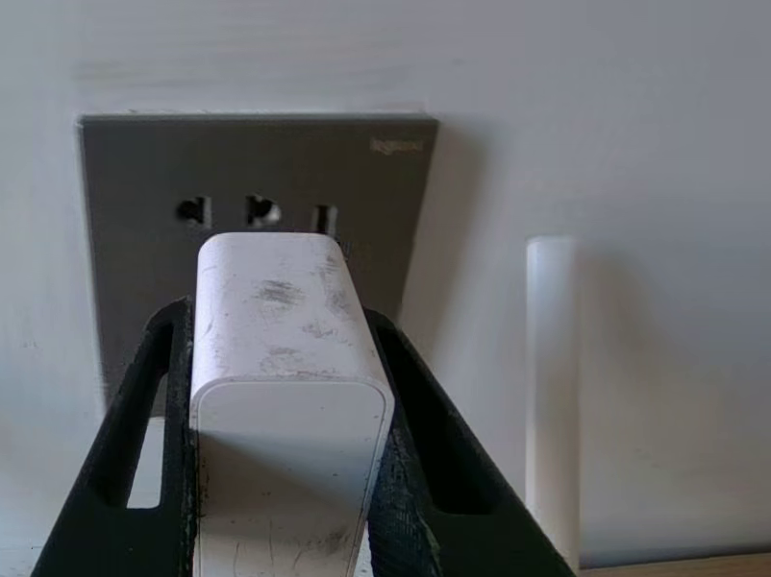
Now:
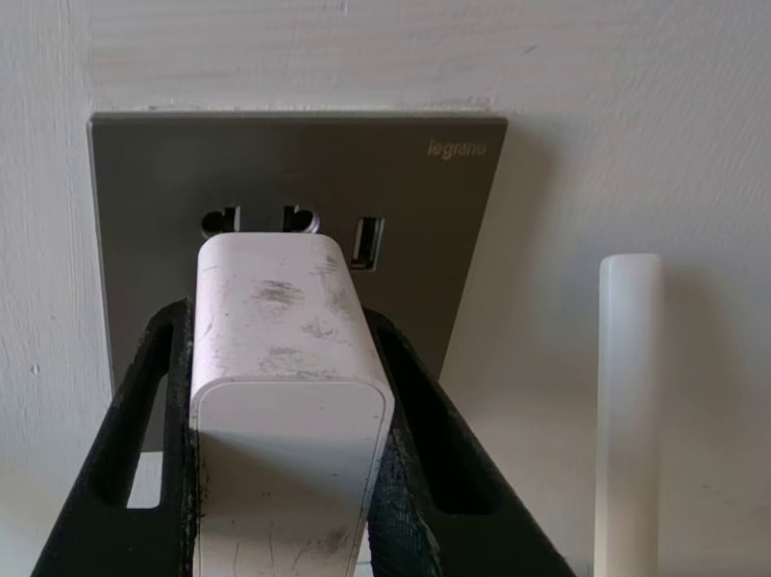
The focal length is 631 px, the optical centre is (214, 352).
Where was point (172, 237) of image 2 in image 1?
[154, 226]
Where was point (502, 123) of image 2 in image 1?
[435, 123]
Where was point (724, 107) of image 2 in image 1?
[625, 110]
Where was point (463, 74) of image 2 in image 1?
[401, 82]
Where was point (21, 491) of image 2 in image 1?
[17, 457]
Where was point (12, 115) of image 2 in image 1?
[12, 117]
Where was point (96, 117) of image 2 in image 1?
[85, 120]
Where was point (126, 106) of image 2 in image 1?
[110, 109]
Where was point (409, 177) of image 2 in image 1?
[355, 170]
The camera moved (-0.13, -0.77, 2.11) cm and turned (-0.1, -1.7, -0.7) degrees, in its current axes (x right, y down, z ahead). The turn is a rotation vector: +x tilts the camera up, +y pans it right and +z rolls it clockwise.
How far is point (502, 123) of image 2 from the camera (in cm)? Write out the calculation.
Same point in image 1: (435, 123)
Lens distortion: small
Corrected for the turn = (435, 123) rotated by (0.1, 1.7, 0.7) degrees = (459, 122)
Shift in x = 459 − 502 = -43 px
Pixels from centre = 459 − 214 = 245 px
Depth = (focal length × move right − pixels from centre × move ahead) / shift = (631 × (-0.13) − 245 × 2.11) / (-43) = (-82.03 − 516.95) / (-43) = -598.98 / (-43) = 13.9 cm
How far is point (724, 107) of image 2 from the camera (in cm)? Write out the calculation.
Same point in image 1: (625, 110)
Lens distortion: too large to triangulate
Depth by eye ≈ 14.8 cm
